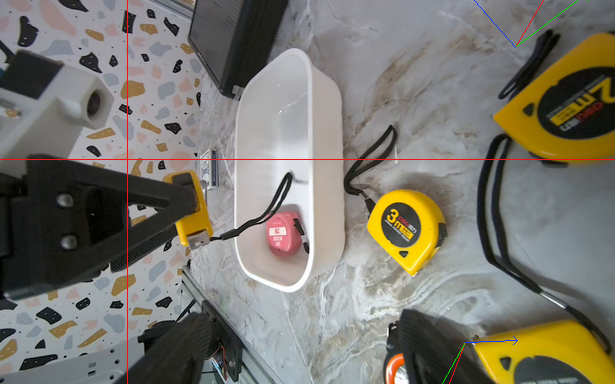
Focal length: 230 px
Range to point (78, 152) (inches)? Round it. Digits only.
22

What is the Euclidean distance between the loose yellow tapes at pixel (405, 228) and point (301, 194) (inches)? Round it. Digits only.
6

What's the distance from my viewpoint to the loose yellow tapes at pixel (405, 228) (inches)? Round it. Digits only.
7

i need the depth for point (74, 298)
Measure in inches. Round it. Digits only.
23

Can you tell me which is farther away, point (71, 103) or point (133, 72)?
point (133, 72)

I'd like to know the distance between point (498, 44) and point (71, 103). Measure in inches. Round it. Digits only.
12

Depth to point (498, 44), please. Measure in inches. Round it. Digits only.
7

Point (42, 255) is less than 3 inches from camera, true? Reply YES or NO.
NO

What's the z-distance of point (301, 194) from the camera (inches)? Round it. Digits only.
13

